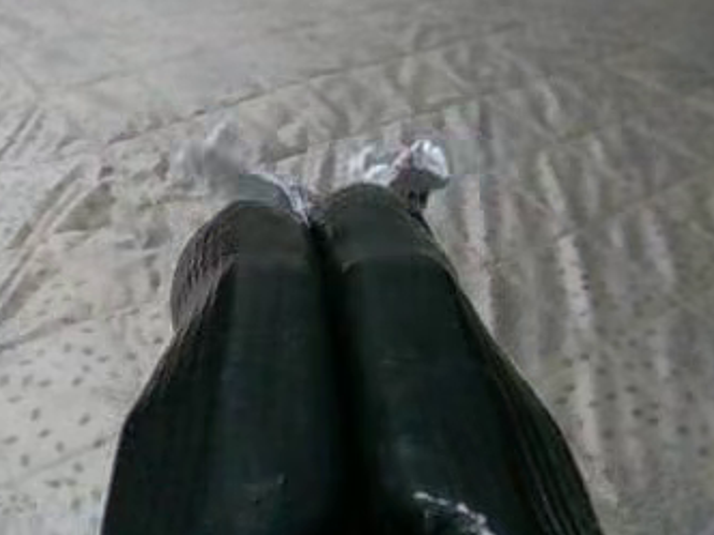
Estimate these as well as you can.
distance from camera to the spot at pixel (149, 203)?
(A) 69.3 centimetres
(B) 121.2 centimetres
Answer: A
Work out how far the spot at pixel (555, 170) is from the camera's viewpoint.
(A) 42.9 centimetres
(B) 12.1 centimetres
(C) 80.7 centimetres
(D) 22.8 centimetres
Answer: C
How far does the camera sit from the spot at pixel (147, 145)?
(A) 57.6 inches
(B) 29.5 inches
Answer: B
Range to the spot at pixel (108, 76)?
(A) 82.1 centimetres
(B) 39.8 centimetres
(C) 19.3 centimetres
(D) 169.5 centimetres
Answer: A
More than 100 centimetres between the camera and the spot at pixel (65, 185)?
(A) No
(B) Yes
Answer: A
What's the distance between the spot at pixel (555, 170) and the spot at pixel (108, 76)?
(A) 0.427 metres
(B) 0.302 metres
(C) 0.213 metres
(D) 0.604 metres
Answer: A
